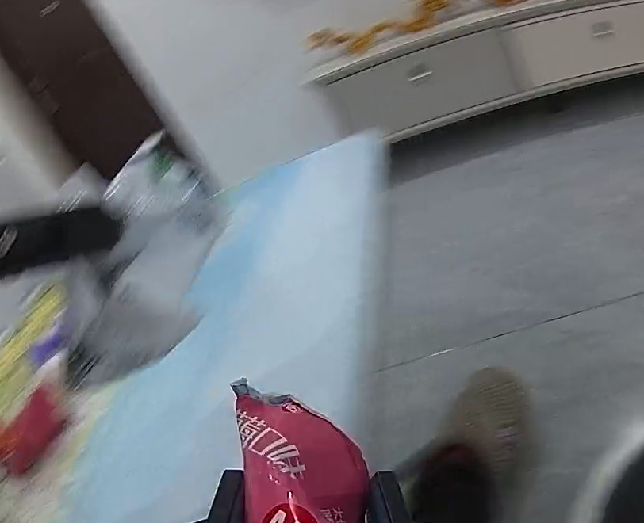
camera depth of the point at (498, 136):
60.7 inches
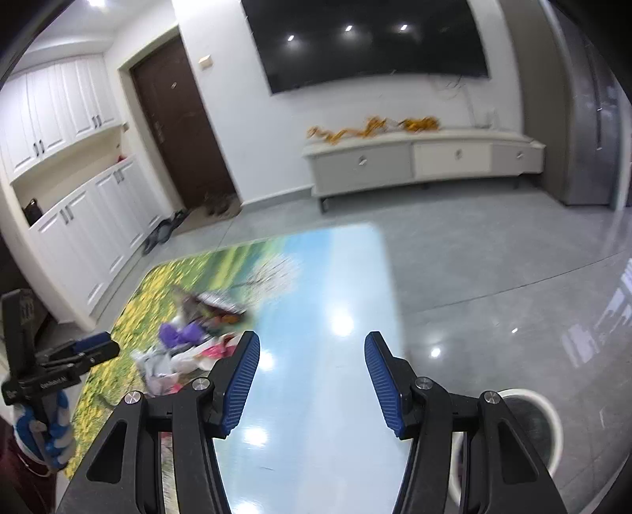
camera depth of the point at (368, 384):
8.8 inches
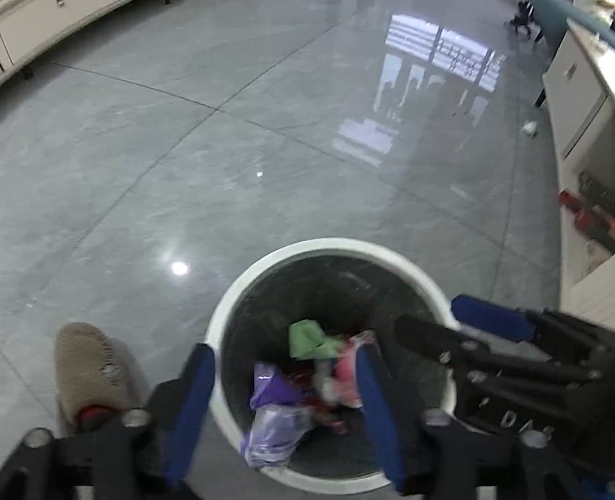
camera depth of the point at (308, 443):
14.9 inches
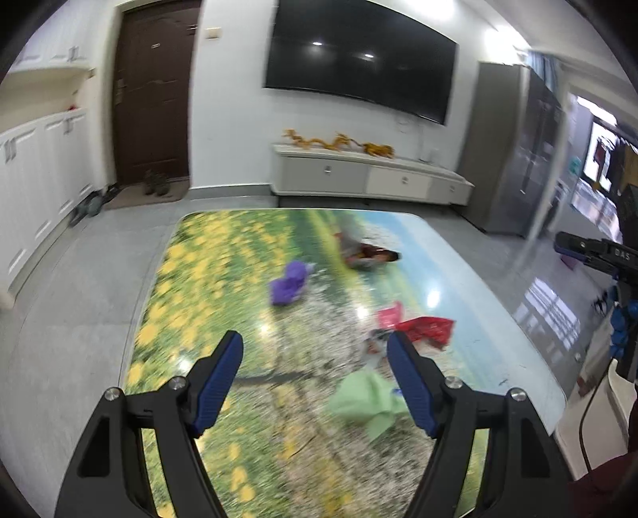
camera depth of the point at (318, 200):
70.2 inches
